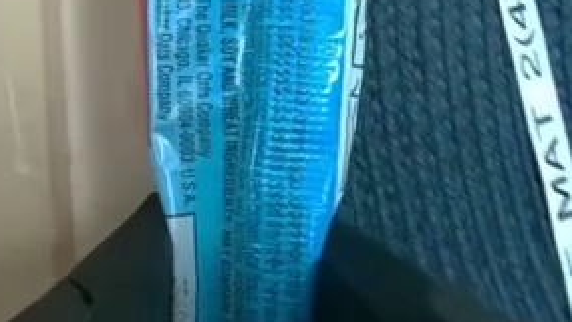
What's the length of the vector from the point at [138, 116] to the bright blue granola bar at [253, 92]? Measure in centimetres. 2.9cm
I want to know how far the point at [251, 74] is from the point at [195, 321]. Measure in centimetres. 3.5cm
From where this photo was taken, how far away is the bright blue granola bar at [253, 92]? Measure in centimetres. 8.9cm
